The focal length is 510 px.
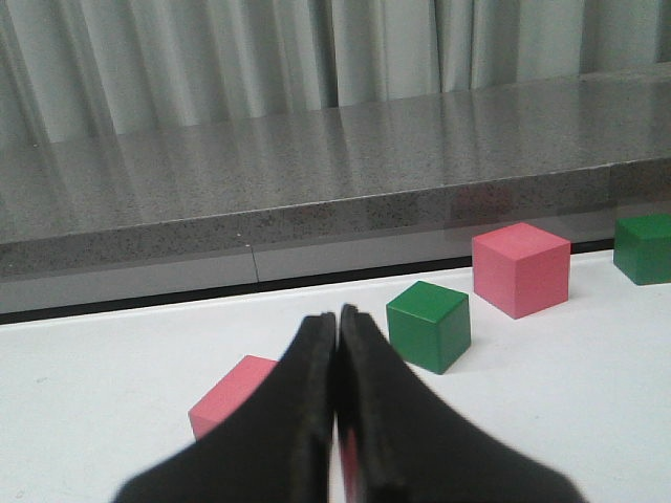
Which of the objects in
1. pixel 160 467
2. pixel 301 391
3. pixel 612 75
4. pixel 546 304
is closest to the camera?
pixel 160 467

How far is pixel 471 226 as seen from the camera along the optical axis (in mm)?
546

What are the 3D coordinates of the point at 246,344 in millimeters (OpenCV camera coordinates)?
(-84, 109, 484)

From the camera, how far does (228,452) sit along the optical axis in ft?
0.217

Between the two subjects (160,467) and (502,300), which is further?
(502,300)

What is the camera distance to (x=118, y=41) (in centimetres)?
109.1

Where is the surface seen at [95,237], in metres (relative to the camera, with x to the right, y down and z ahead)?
(-0.252, 0.009, 0.542)

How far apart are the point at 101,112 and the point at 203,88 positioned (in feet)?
0.782

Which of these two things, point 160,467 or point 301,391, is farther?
point 301,391

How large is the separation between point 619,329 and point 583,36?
0.891m

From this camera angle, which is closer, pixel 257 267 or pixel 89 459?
pixel 89 459

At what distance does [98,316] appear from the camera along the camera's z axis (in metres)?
0.571

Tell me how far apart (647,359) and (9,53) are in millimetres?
1268

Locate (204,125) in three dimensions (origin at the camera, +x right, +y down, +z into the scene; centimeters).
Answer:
(-29.1, -22.9, 114.3)

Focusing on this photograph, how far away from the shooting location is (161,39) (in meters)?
1.080

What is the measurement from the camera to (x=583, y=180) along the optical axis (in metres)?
0.522

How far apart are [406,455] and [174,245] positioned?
51.6 centimetres

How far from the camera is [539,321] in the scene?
455 mm

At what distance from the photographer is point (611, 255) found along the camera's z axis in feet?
1.790

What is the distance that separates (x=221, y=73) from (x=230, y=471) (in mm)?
1167

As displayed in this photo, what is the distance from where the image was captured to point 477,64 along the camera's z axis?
3.628ft

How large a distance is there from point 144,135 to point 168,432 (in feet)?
2.799

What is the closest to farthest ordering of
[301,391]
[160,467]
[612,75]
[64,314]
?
[160,467] → [301,391] → [64,314] → [612,75]
